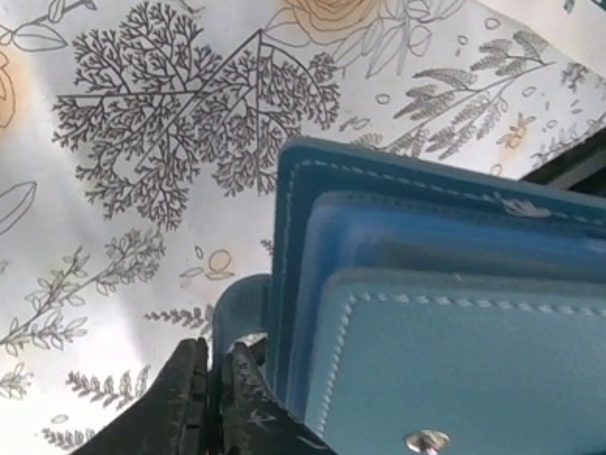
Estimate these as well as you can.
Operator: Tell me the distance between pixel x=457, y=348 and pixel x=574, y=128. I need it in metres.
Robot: About 0.196 metres
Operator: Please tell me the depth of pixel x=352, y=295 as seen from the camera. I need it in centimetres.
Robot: About 11.2 centimetres
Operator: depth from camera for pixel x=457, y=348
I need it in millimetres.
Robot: About 116 millimetres
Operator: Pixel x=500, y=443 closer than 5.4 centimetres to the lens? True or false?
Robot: False
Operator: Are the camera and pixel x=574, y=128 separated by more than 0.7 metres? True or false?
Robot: False
